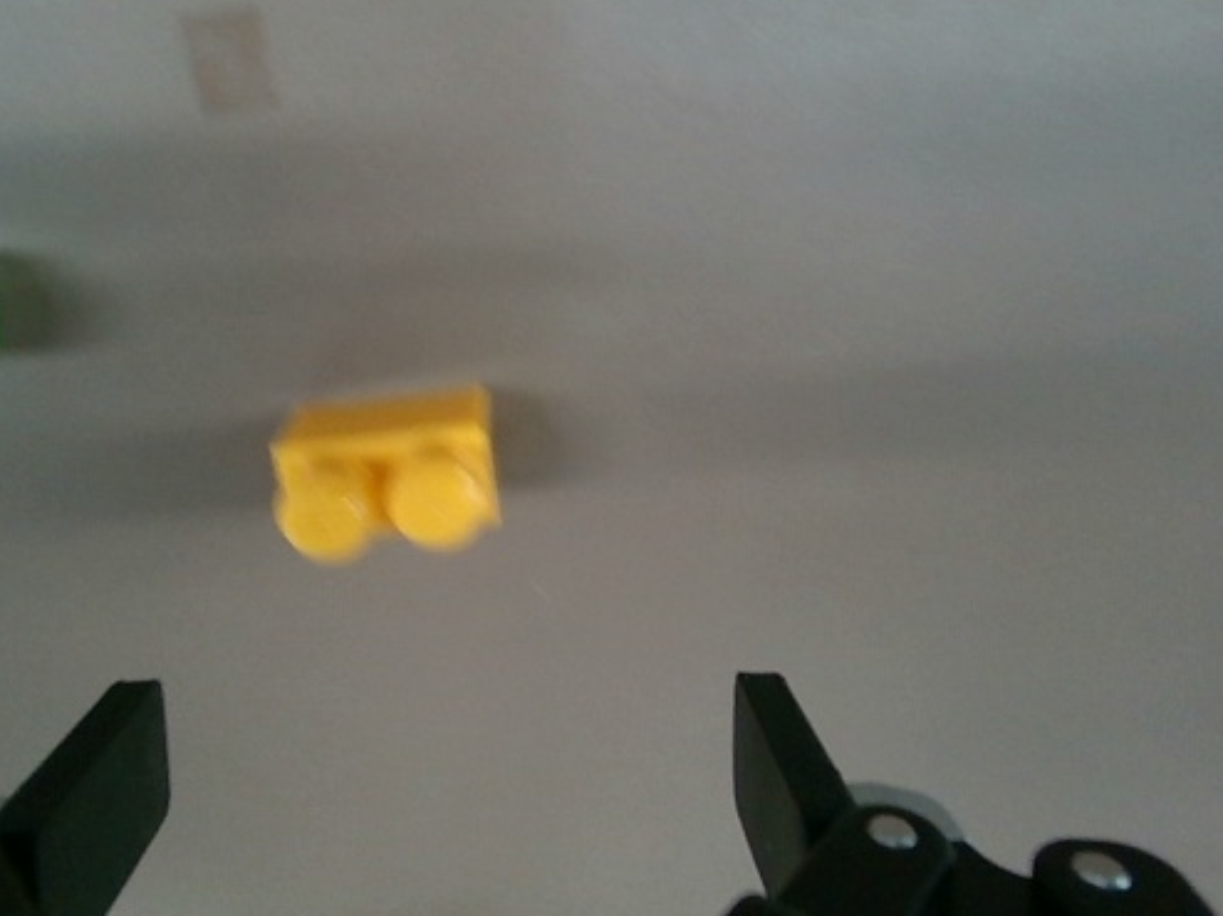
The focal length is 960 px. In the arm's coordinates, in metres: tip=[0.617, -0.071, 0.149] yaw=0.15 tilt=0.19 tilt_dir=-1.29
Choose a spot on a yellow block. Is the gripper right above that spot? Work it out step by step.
Yellow block: at (399, 464)
Where the gripper would land: (468, 422)
Error right in the image ≈ -0.021 m
Error up in the image ≈ -0.009 m
Image right, in the arm's axes = (cos(yaw), sin(yaw)) = (cos(0.15), sin(0.15)) = (0.989, 0.149)
Image up, in the arm's axes = (-sin(yaw), cos(yaw)) = (-0.149, 0.989)
Move = error right * image right + error up * image up = -0.021 * (0.989, 0.149) + (-0.009) * (-0.149, 0.989) = (-0.019, -0.012) m
Goal = tip + move = (0.617, -0.071) + (-0.019, -0.012) = (0.598, -0.083) m
Length of the move = sqrt((-0.019)^2 + (-0.012)^2) = 0.022 m
Lined up (within 0.02 m)? 0.022 >= 0.02, so no
